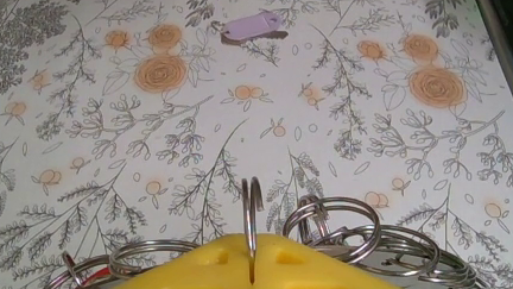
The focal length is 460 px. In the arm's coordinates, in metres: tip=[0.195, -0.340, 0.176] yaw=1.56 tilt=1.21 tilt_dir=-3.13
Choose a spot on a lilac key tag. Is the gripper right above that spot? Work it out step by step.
Lilac key tag: at (253, 26)
Where the gripper would land: below the picture
Error right in the picture ~ -0.002 m
Error up in the picture ~ 0.256 m
Picture right, in the arm's axes = (cos(yaw), sin(yaw)) = (cos(1.56), sin(1.56)) = (0.011, 1.000)
Picture up, in the arm's axes = (-sin(yaw), cos(yaw)) = (-1.000, 0.011)
Move = error right * picture right + error up * picture up = -0.002 * (0.011, 1.000) + 0.256 * (-1.000, 0.011) = (-0.256, 0.001) m
Target = tip + move = (0.195, -0.340) + (-0.256, 0.001) = (-0.061, -0.339) m
Distance to move = sqrt((-0.256)**2 + 0.001**2) = 0.256 m
Lined up (within 0.02 m)? 0.256 >= 0.02, so no
